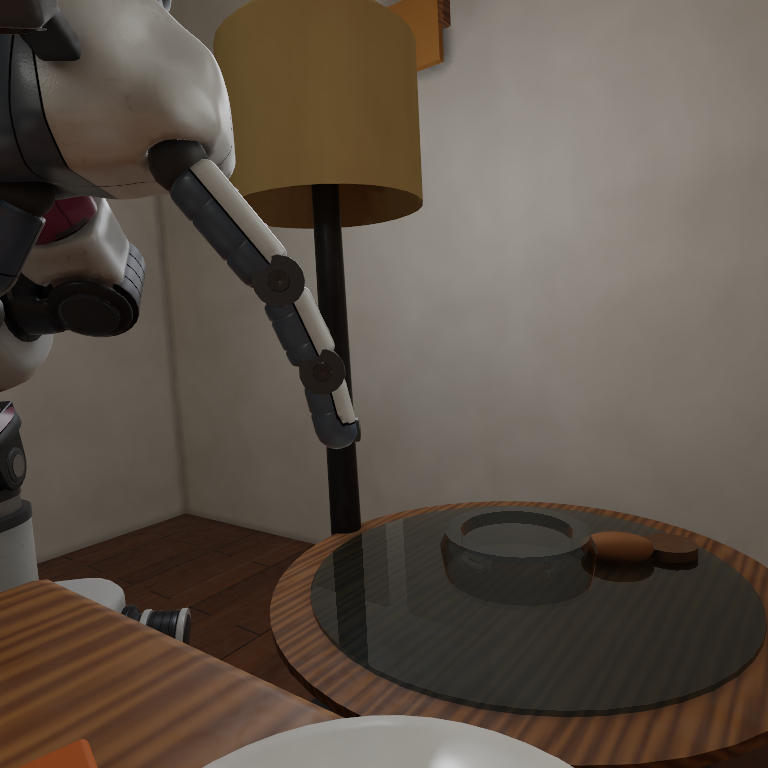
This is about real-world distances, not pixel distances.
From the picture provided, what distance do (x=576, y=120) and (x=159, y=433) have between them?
2573 millimetres

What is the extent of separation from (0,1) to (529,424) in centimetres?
196.7

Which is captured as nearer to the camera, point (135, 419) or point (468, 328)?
point (468, 328)

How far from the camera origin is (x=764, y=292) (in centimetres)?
153.9

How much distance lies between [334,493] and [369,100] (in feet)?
2.73

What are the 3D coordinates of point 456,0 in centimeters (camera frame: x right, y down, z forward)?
(25.7, -136.1, 196.6)

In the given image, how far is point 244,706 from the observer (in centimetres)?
32.8

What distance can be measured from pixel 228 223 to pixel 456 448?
2031 mm

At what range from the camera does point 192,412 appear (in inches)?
123.00

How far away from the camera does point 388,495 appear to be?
7.804 feet

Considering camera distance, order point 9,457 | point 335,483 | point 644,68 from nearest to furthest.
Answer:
1. point 9,457
2. point 335,483
3. point 644,68

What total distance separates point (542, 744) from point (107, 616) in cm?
47.9

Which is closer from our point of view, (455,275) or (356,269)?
(455,275)

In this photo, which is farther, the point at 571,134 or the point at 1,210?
the point at 571,134

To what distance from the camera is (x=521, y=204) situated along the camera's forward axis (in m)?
1.91

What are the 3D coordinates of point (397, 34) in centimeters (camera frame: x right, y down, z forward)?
(2.7, -69.2, 109.7)

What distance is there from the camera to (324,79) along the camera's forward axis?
1025 millimetres

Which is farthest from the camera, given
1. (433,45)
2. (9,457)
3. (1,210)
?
(433,45)

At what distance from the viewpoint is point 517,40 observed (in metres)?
1.86

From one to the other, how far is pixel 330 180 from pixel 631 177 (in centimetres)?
111.4

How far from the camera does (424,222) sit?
2136mm

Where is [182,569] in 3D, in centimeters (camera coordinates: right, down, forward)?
(-89.3, 82.2, 245.5)

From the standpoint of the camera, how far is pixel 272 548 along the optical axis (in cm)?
264.4
